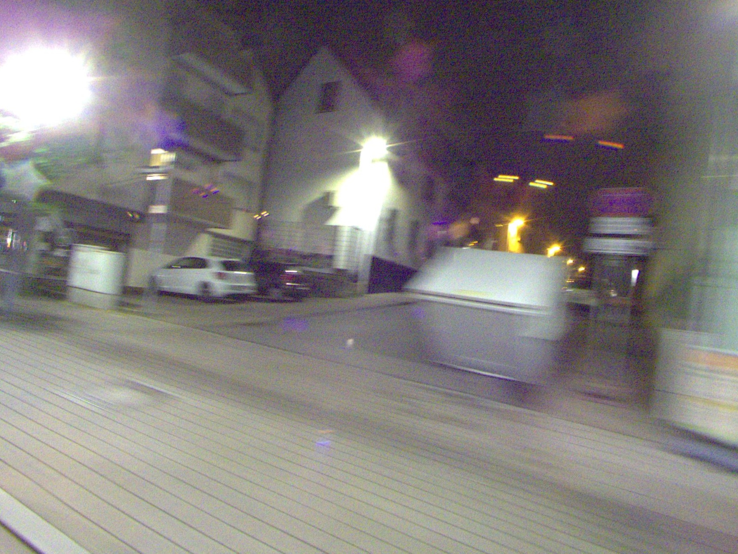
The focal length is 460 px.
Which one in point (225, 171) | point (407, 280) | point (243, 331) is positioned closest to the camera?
point (243, 331)

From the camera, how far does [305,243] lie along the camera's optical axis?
66.2ft

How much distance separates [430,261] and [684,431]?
67.3 feet

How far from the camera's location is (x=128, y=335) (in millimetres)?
7995

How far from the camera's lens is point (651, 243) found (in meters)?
12.7

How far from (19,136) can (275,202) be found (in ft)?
45.4

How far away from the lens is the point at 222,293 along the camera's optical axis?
13.9 meters

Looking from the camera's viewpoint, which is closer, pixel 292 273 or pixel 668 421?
pixel 668 421

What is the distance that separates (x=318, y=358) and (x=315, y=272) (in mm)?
11986

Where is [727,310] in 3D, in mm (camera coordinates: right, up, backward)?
(4212, -382, -5542)

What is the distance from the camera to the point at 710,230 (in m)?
7.60

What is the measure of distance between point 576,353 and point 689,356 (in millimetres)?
4586

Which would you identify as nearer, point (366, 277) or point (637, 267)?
point (366, 277)

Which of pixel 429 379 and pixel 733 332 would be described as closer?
pixel 733 332

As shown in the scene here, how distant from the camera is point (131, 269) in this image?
1649cm

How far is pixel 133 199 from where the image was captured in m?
16.1

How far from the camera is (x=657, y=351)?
1208cm

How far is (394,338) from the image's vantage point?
1036cm

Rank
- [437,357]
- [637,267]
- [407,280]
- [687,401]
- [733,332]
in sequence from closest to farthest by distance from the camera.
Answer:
1. [733,332]
2. [687,401]
3. [437,357]
4. [407,280]
5. [637,267]

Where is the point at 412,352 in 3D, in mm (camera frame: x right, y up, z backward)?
(845, -1423, -8908)

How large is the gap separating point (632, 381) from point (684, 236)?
4.87 m

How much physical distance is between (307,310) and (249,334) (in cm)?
491

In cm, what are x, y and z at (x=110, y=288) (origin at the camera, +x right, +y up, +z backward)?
(-619, -26, -1064)
